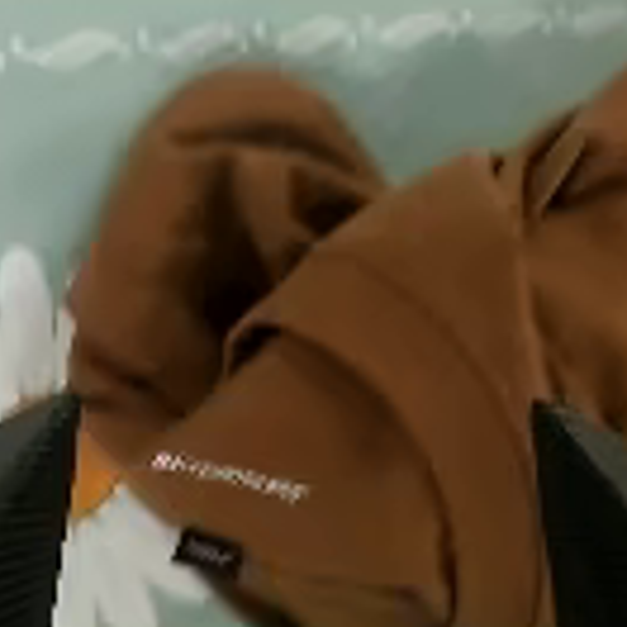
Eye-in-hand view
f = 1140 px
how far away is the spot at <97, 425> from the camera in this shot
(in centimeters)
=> 31.0
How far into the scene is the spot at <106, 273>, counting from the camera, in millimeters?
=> 309
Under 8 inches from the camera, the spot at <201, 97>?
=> no
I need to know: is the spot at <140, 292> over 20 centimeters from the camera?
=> yes
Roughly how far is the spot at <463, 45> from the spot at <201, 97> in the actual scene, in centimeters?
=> 8.9
